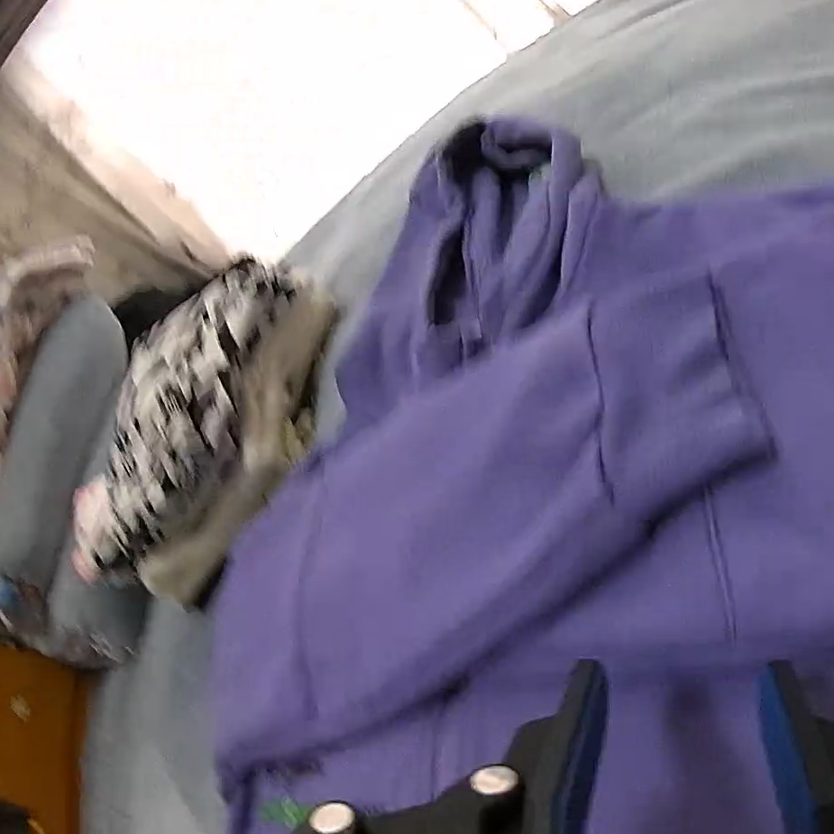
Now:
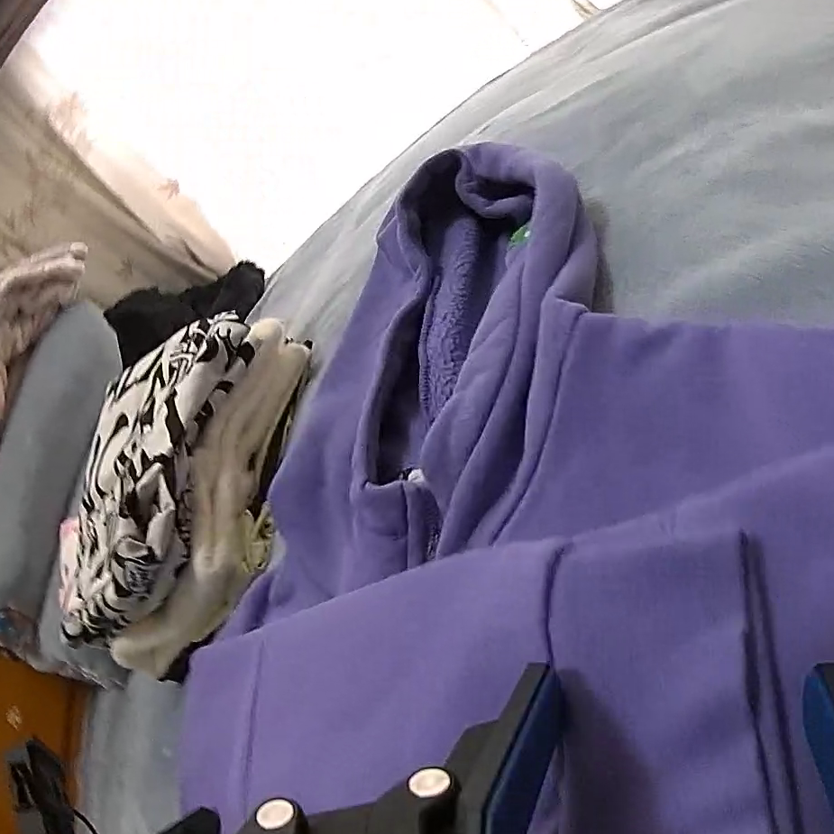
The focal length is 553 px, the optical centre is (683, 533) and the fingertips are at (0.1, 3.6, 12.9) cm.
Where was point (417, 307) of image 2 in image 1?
[457, 229]
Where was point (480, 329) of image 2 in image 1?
[518, 226]
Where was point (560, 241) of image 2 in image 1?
[573, 170]
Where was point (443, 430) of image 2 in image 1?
[495, 285]
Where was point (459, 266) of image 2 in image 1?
[488, 199]
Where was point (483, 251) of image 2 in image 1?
[503, 192]
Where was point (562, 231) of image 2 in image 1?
[574, 164]
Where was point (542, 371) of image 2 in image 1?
[573, 233]
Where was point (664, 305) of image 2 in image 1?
[651, 199]
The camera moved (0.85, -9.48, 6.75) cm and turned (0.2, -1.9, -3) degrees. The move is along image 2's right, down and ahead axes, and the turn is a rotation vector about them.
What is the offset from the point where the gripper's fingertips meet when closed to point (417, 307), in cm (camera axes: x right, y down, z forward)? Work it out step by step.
Same point in image 1: (457, 229)
Lens distortion: too large to triangulate
Depth ≈ 25.4 cm
Right of the camera ≈ -14.3 cm
Down from the camera ≈ -12.1 cm
Offset = (right, down, depth) − fingertips = (-14.3, -12.1, 25.4) − (0.1, 3.6, 12.9) = (-14.4, -15.7, 12.5) cm
Between the fingers? no
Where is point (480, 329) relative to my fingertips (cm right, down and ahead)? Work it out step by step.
Same point in image 1: (518, 226)
Lens distortion: too large to triangulate
Depth ≈ 20.8 cm
Right of the camera ≈ -8.5 cm
Down from the camera ≈ -8.5 cm
Offset = (right, down, depth) − fingertips = (-8.5, -8.5, 20.8) − (0.1, 3.6, 12.9) = (-8.6, -12.1, 7.9) cm
Between the fingers? no
